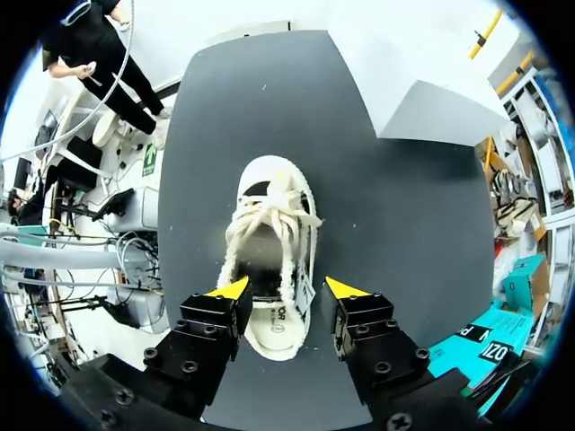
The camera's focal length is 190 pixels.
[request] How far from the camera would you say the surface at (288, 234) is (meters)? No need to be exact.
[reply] Around 0.17 meters.
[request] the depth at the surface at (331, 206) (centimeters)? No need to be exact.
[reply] Around 26 centimeters.
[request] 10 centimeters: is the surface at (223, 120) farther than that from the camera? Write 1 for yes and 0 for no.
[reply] 1
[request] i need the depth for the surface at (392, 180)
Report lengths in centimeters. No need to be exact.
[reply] It's roughly 26 centimeters from the lens.
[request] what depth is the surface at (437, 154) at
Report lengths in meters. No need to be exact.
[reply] I'd estimate 0.26 meters.
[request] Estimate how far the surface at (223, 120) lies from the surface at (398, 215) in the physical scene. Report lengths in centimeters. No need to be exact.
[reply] I get 33 centimeters.
